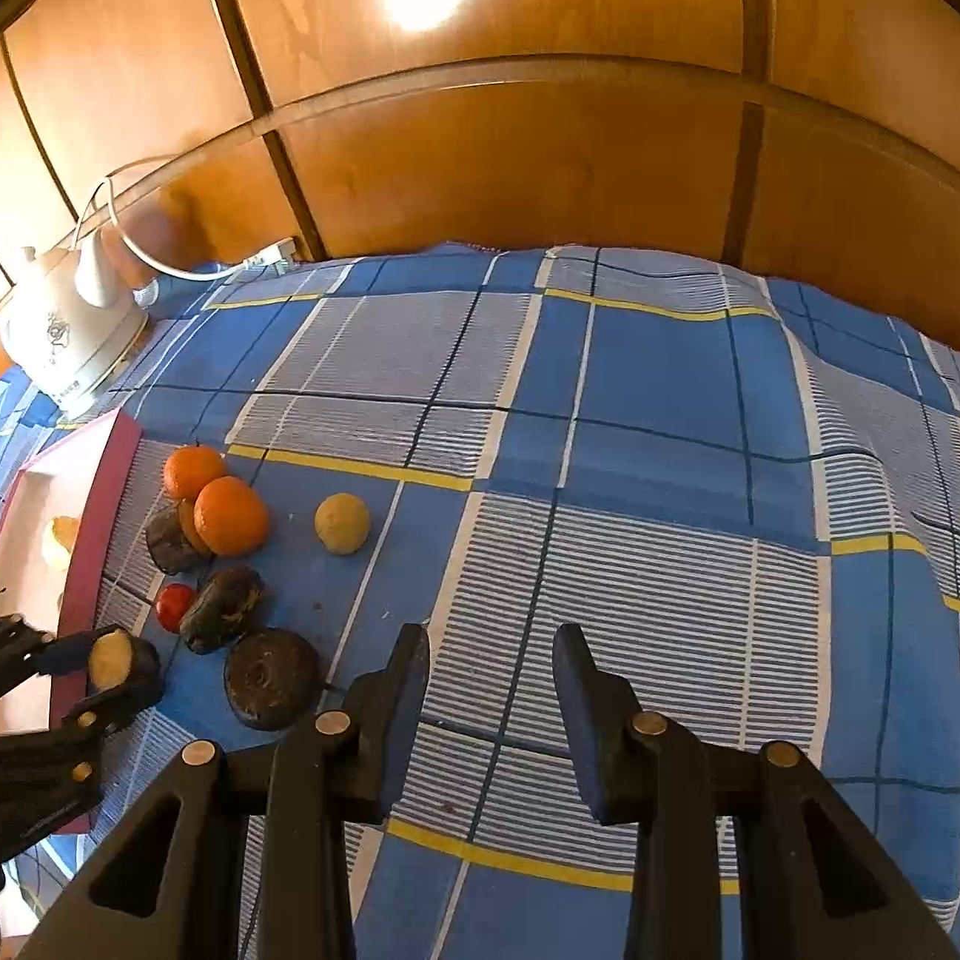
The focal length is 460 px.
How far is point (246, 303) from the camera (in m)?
0.352
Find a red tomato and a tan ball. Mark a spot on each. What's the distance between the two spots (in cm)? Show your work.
Red tomato: at (172, 600), depth ≈ 18.5 cm
Tan ball: at (341, 520), depth ≈ 20.0 cm
Difference in the image plane ≈ 10.0 cm
Depth difference = 20.0 − 18.5 = 1.5 cm
Distance = √(difference in the image plane² + depth difference²) = √(10.0² + 1.5²) = 10.1 cm
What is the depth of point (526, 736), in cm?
16.0
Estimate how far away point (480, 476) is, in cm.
22.2
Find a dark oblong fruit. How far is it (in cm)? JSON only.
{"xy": [271, 670], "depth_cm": 16.2}
